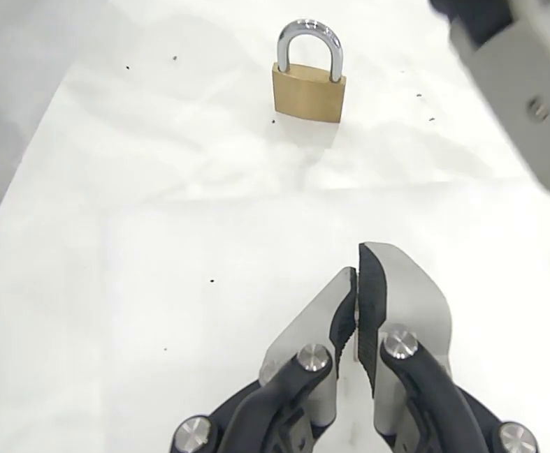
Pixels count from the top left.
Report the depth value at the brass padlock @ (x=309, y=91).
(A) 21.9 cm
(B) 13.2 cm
(A) 21.9 cm

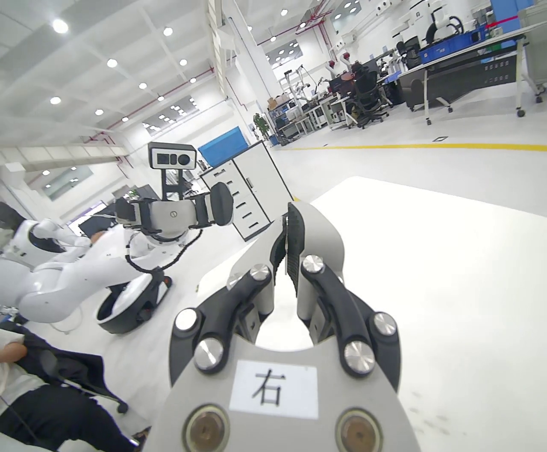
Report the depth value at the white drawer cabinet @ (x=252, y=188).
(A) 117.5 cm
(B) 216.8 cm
(B) 216.8 cm

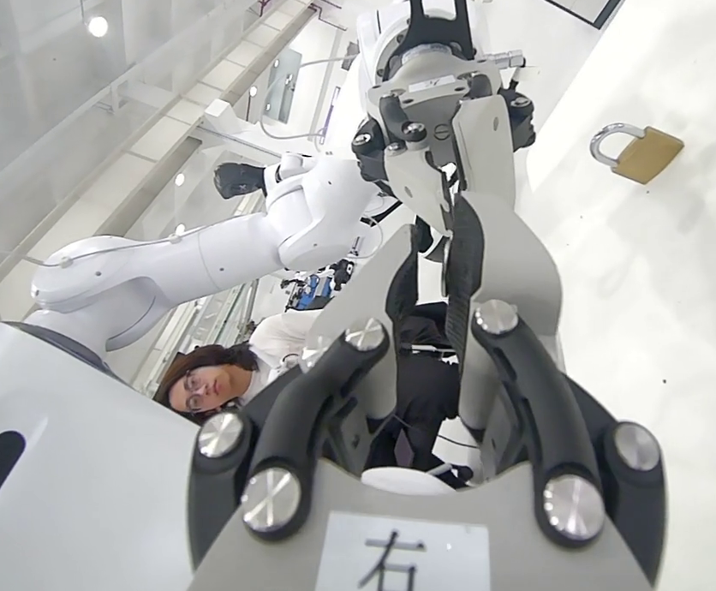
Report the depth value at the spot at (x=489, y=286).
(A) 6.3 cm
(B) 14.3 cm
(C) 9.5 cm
(C) 9.5 cm

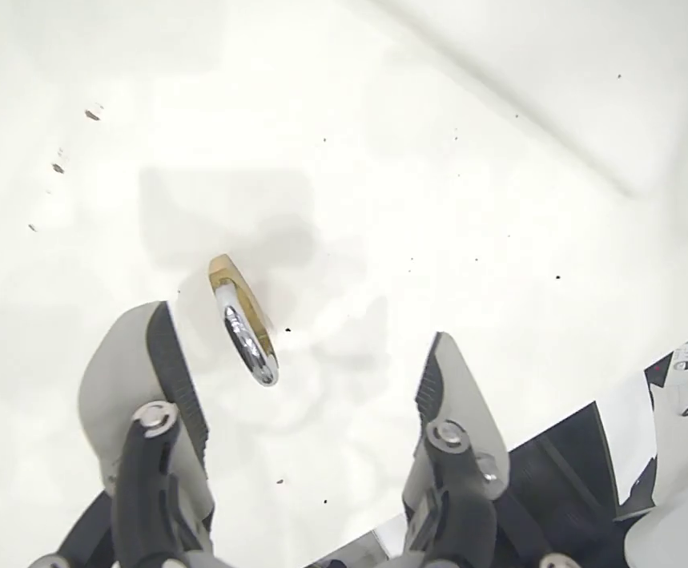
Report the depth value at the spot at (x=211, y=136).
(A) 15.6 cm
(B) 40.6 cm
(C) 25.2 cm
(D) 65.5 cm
(A) 15.6 cm

